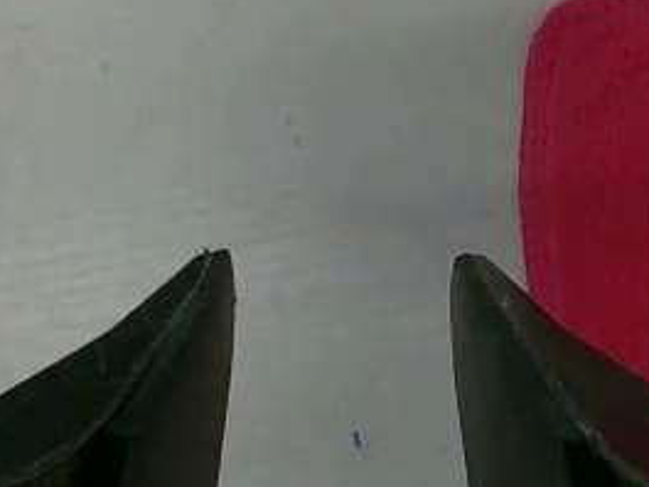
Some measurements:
- For pixel (175, 225) and pixel (190, 461), how much farther from the camera is the first?
a) 0.11 m b) 0.97 m c) 0.23 m d) 0.48 m
- a) 0.11 m
- Depth to pixel (426, 222), please.
a) 1.01 m b) 0.47 m c) 0.22 m
- c) 0.22 m
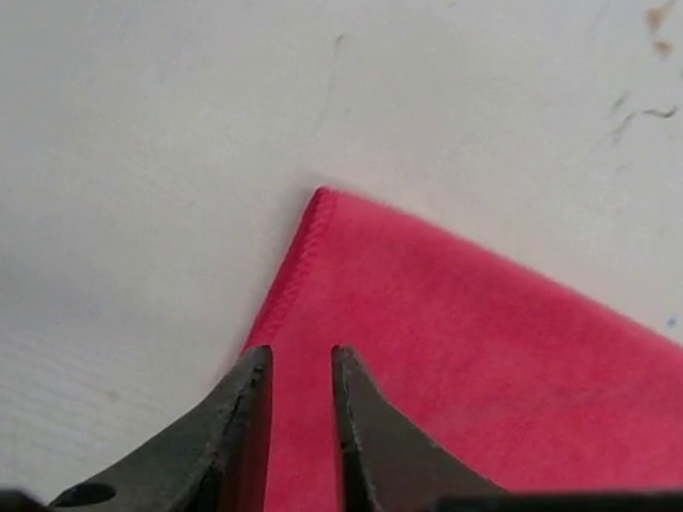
- For pixel (299, 224) and pixel (401, 496), how much farther from the camera is the first?
a) 0.18 m b) 0.26 m c) 0.38 m d) 0.12 m
- a) 0.18 m
- Depth to pixel (249, 175), please.
a) 0.03 m b) 0.12 m c) 0.25 m d) 0.06 m
- c) 0.25 m
